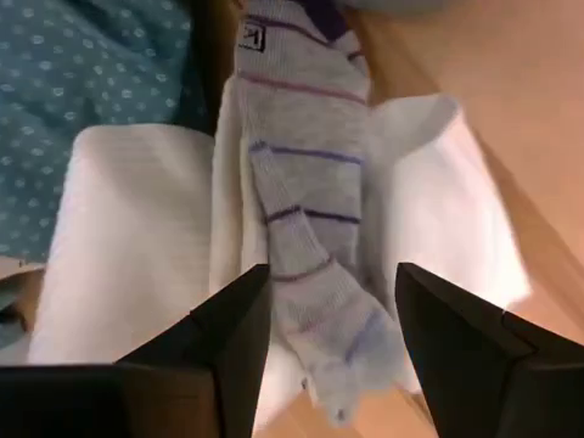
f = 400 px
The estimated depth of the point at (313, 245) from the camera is 6 inches.
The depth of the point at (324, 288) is 6 inches.
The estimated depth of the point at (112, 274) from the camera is 6 inches.
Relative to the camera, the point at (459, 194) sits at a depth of 6 inches.
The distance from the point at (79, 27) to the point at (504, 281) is 8 inches.
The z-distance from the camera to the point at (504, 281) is 6 inches.
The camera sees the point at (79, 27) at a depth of 6 inches.
